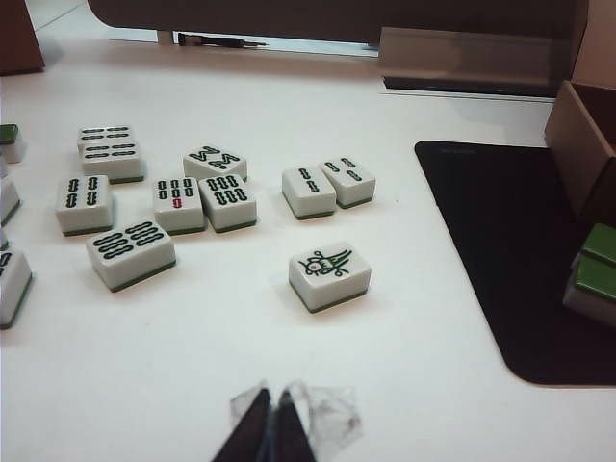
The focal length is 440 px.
Question: Checking: how far is the surface at (487,308) from my camera right now? Answer in a sentence.
Answer: The distance between the camera and the surface at (487,308) comes out to 28.0 centimeters.

Question: How much distance separates the camera from the surface at (352,117)? Answer in a sentence.
Answer: The estimated depth of the surface at (352,117) from the camera is 50.7 centimeters.

Question: Camera-to-surface at (402,391) range? Answer in a sentence.
Answer: The range from the camera to the surface at (402,391) is 23.1 centimeters.

Question: Of the two, the surface at (385,217) and the surface at (277,50), which is closest to the camera? Answer in a sentence.
Answer: Between the surface at (277,50) and the surface at (385,217), the nearer to the camera turns out to be the surface at (385,217).

Question: Report the depth value at the surface at (440,237). Answer in a sentence.
Answer: The scene depth at the surface at (440,237) is 33.8 centimeters.

Question: How far off is the surface at (5,93) from whoever took this picture? Answer in a sentence.
Answer: The surface at (5,93) lies at roughly 49.1 centimeters from the camera.

Question: How far do you reckon the surface at (385,217) is from the surface at (5,93)? Answer in a sentence.
Answer: The 3D distance between the surface at (385,217) and the surface at (5,93) comes to 45.2 centimeters.

Question: Calculate the distance from the surface at (402,391) to the surface at (352,117). Reply in plain English.
Answer: Straight-line distance, the surface at (402,391) to the surface at (352,117): 35.1 centimeters.

